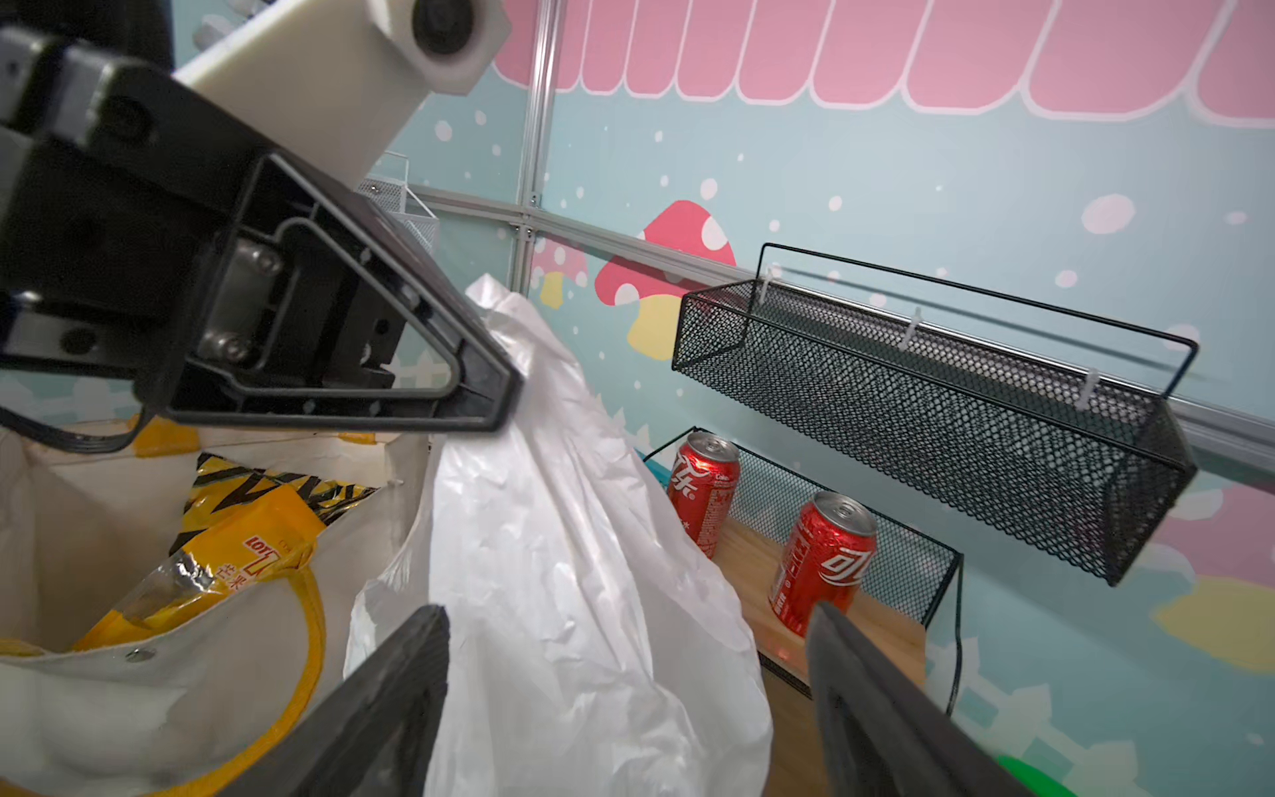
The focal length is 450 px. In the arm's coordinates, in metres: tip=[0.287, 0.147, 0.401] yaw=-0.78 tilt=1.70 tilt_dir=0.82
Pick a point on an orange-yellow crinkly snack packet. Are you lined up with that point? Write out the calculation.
Orange-yellow crinkly snack packet: at (227, 552)
Spot straight below the gripper: (619, 645)
Gap right in the picture: about -0.273 m
Gap up in the picture: about 0.232 m
Picture right, in the arm's axes = (cos(yaw), sin(yaw)) = (cos(-0.78), sin(-0.78)) = (0.711, -0.703)
Picture up, in the arm's axes = (-sin(yaw), cos(yaw)) = (0.703, 0.711)
Move = gap right * picture right + gap up * picture up = -0.273 * (0.711, -0.703) + 0.232 * (0.703, 0.711) = (-0.031, 0.357) m
Goal = tip + move = (0.287, 0.147) + (-0.031, 0.357) = (0.256, 0.504) m
Length of the move = sqrt((-0.031)^2 + 0.357^2) = 0.358 m
Lined up (within 0.02 m)? 0.358 >= 0.02, so no
